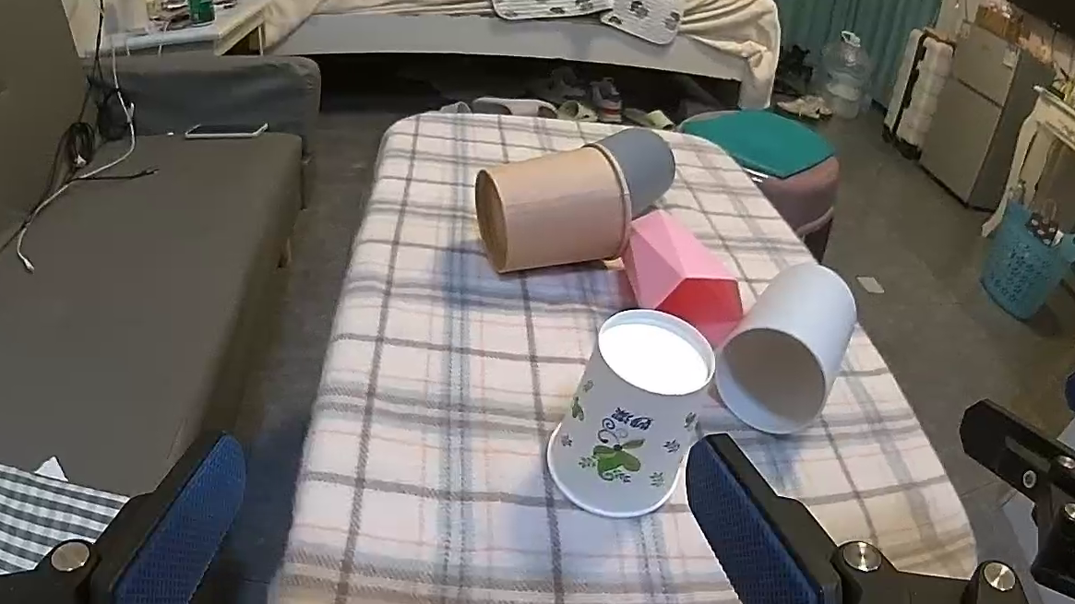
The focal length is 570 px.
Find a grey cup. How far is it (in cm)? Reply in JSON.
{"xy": [646, 161], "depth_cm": 44.1}
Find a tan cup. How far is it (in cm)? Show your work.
Location: (558, 207)
Opposite edges: (541, 155), (565, 263)
Apparent size = sqrt((565 - 541)**2 + (263 - 155)**2) = 111 px
True size ~ 7.5 cm
Distance = focal length * true size / apparent size = 570 * 7.5 / 111 = 38.5 cm
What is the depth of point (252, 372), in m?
0.746
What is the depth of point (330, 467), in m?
0.265
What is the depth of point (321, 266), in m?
1.209
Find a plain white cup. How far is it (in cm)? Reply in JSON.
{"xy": [779, 365], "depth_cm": 27.9}
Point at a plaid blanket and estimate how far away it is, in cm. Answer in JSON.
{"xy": [440, 577], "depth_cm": 22.2}
